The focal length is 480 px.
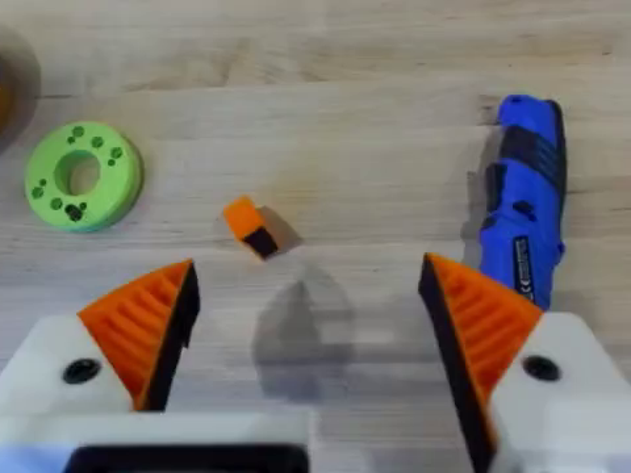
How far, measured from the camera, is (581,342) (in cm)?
12.9

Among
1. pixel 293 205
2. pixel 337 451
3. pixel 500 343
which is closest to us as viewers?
pixel 500 343

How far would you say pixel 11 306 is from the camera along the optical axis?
1.229ft

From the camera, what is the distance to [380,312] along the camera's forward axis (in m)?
0.359

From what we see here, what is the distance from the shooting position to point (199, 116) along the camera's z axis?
0.397 m

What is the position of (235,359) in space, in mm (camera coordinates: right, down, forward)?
(-59, 92, 358)

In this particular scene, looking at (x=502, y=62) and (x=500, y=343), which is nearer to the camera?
(x=500, y=343)

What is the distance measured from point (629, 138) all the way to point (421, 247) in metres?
0.181

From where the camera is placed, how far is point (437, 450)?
33.9 centimetres

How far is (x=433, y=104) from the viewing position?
1.274 ft

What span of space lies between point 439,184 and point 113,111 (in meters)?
0.277

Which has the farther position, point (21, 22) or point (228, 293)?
point (21, 22)

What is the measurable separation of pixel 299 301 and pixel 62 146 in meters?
0.225

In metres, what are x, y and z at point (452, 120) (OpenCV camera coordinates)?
(0.109, -0.093, 0.385)

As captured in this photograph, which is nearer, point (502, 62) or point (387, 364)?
point (387, 364)

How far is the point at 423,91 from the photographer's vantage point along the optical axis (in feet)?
1.281

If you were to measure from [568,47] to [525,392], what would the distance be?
37.0 centimetres

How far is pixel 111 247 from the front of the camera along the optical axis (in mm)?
380

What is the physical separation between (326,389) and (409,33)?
0.294 meters

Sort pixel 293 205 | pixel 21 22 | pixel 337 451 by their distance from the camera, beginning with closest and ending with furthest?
pixel 337 451, pixel 293 205, pixel 21 22

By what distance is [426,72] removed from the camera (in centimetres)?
39.4

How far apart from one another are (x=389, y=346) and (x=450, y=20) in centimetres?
27.1

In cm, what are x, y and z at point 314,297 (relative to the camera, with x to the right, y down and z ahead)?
(-0.1, 4.6, 36.4)
